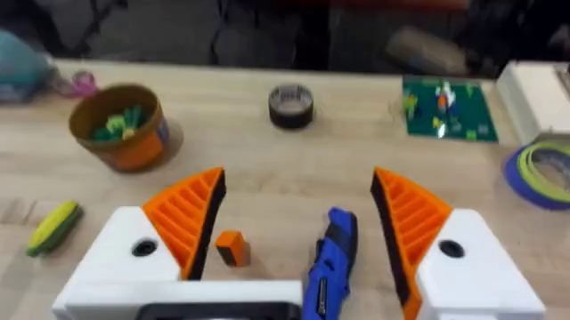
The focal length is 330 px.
Tell which is farther away: the screwdriver seen at x=331, y=259 or the spot at pixel x=76, y=75.
1) the screwdriver seen at x=331, y=259 2) the spot at pixel x=76, y=75
2) the spot at pixel x=76, y=75
camera to the spot at pixel x=120, y=178 distance pls
1) 56.2 centimetres 2) 37.7 centimetres
1) 56.2 centimetres
How far is the spot at pixel x=367, y=197 from where the picture was taken?
1) 53.2 centimetres 2) 13.4 centimetres 3) 26.7 centimetres 4) 105.8 centimetres
1) 53.2 centimetres
Along the viewing direction, how far away is the spot at pixel x=230, y=209?
1) 52.3 centimetres 2) 91.9 centimetres 3) 29.8 centimetres
1) 52.3 centimetres
Estimate the distance from the camera to the spot at pixel x=155, y=189.
1) 38.5 centimetres 2) 54.7 centimetres
2) 54.7 centimetres
From this vantage point, how far off is the spot at pixel x=254, y=197?
1) 53.5 centimetres 2) 251.4 centimetres 3) 544.9 centimetres 4) 116.0 centimetres
1) 53.5 centimetres
Let me check the distance from the spot at pixel x=155, y=189 to the screwdriver seen at x=331, y=259.
1) 58.6 centimetres 2) 31.4 centimetres 3) 16.8 centimetres 4) 9.0 centimetres
2) 31.4 centimetres
What's the camera depth reading for the spot at pixel x=345, y=156?
1) 83.1 centimetres 2) 58.3 centimetres 3) 118.3 centimetres 4) 41.0 centimetres
2) 58.3 centimetres
